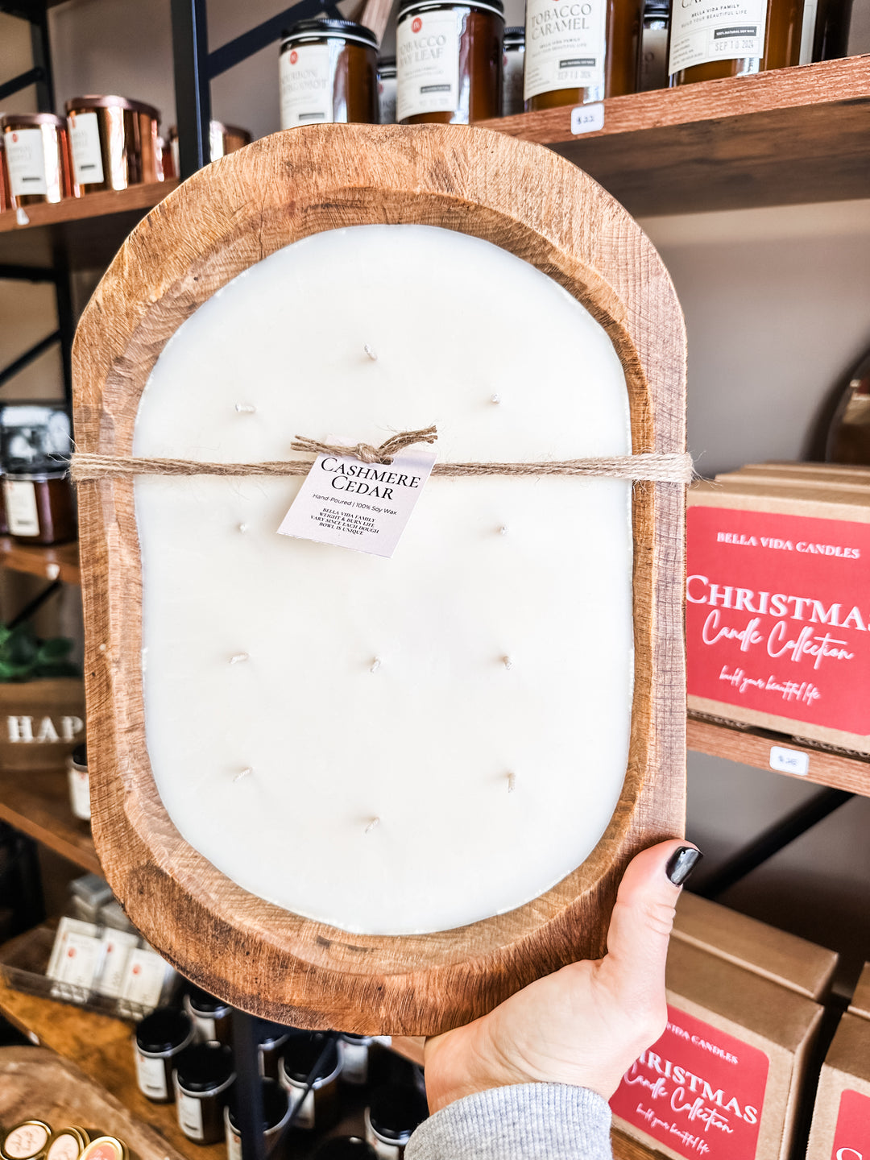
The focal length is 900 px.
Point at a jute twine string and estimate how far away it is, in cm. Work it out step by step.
Location: (383, 455)
Opposite edges: (72, 464), (689, 464)
Size in pixels = 689 - 72 = 617 px
Actual size ≈ 23.5 cm
Depth = focal length * actual size / size in pixels = 900 * 23.5 / 617 = 34.3 cm
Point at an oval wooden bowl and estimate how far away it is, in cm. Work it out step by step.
Location: (108, 411)
Opposite edges: (345, 1023), (393, 132)
Size in pixels = sqrt((393 - 345)^2 + (1023 - 132)^2) = 892 px
Actual size ≈ 34.4 cm
Depth = focal length * actual size / size in pixels = 900 * 34.4 / 892 = 34.7 cm
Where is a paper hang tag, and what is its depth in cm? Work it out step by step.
Location: (358, 500)
Opposite edges: (279, 528), (434, 466)
Size in pixels = sqrt((434 - 279)^2 + (528 - 466)^2) = 167 px
Actual size ≈ 6.5 cm
Depth = focal length * actual size / size in pixels = 900 * 6.5 / 167 = 35.0 cm
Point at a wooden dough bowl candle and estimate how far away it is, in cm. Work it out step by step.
Location: (429, 661)
Opposite edges: (366, 1030), (395, 132)
Size in pixels = sqrt((395 - 366)^2 + (1030 - 132)^2) = 898 px
Actual size ≈ 35.4 cm
Depth = focal length * actual size / size in pixels = 900 * 35.4 / 898 = 35.5 cm
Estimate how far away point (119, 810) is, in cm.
38.3
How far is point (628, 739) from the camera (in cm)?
34.4
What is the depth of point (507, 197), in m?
0.322
